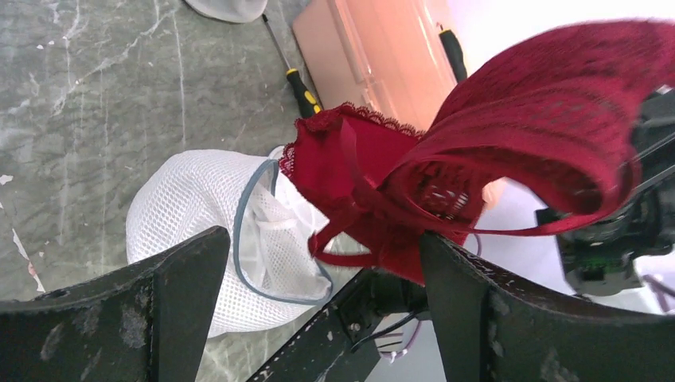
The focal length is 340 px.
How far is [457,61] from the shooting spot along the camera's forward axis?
0.48 m

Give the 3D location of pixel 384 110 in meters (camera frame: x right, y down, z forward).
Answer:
(0.070, -0.123, 0.509)

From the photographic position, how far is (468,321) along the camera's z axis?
93 mm

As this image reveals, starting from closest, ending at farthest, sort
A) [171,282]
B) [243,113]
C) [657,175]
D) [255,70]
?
[171,282], [657,175], [243,113], [255,70]

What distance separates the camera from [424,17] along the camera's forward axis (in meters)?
0.47

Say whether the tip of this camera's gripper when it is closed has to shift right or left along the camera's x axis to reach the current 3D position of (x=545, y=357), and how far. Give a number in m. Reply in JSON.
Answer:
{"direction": "right", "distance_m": 0.042}

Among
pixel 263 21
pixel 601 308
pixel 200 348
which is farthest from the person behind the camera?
pixel 263 21

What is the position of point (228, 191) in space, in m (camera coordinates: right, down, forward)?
(-0.094, -0.002, 0.299)

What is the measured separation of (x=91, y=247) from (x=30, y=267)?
40 millimetres

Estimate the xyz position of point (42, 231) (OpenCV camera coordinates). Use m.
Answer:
(-0.225, 0.029, 0.259)

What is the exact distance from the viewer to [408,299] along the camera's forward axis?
0.49 metres

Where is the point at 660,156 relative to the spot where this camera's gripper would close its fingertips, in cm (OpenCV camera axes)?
(21.5, -4.1, 7.0)

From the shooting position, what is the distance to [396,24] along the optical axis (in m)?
0.48

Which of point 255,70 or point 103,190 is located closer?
point 103,190

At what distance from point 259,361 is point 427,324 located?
0.40 m

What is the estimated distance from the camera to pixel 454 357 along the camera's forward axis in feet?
0.34

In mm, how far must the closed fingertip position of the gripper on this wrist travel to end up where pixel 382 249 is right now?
34

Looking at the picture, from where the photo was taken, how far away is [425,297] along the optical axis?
1.525 ft

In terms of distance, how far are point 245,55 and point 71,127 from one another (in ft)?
0.84

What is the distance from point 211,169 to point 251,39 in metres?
0.29

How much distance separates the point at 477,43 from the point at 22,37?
2.094 ft

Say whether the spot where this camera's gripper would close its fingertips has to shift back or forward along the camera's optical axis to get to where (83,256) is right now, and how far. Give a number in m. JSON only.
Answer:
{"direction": "forward", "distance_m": 0.126}

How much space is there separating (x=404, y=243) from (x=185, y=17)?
41.5cm

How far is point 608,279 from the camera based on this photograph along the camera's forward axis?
0.31 metres

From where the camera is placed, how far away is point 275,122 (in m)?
0.49

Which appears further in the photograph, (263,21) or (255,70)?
(263,21)
